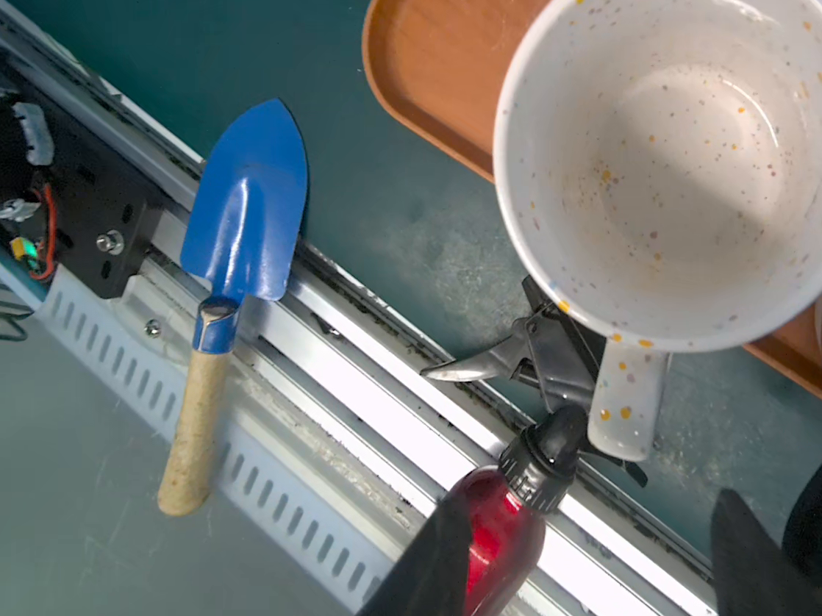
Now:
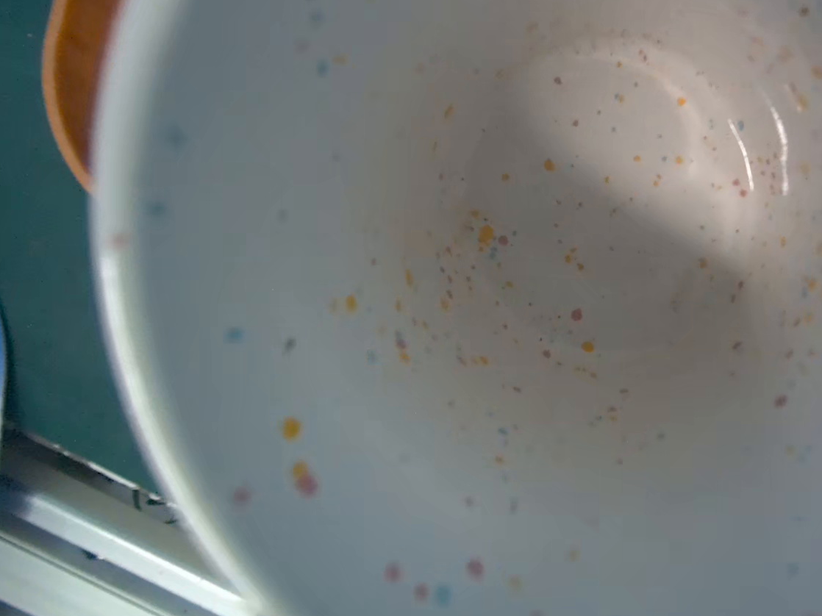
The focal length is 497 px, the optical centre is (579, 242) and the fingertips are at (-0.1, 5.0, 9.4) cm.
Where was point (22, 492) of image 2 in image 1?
[297, 279]
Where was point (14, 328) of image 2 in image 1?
[312, 184]
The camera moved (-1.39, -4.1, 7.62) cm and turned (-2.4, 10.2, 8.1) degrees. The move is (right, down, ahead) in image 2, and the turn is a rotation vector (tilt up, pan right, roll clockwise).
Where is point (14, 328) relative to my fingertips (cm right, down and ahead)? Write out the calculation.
Same point in image 1: (312, 184)
Lens distortion: small
Without the rotation = (312, 184) rotated by (2.4, -10.2, -8.1) degrees = (175, 204)
Shift in x = 175 - 14 = 161 px
Pixels from centre = 175 - 579 = -404 px
Depth = (focal length * move right - pixels from centre * move ahead) / shift = (497 * (-1.39) - (-404) * 7.62) / 161 = (-690.83 - (-3078.48)) / 161 = 2387.65 / 161 = 14.8 cm
Right of the camera = (x - centre x) * depth / focal length = (14 - 579) * 14.8 / 497 = -16.8 cm
Down from the camera = (y - centre y) * depth / focal length = (328 - 242) * 14.8 / 497 = 2.6 cm
Offset = (right, down, depth) - fingertips = (-16.8, 2.6, 14.8) - (-0.1, 5.0, 9.4) = (-16.7, -2.4, 5.4) cm
Is that point where the fingertips would close? no
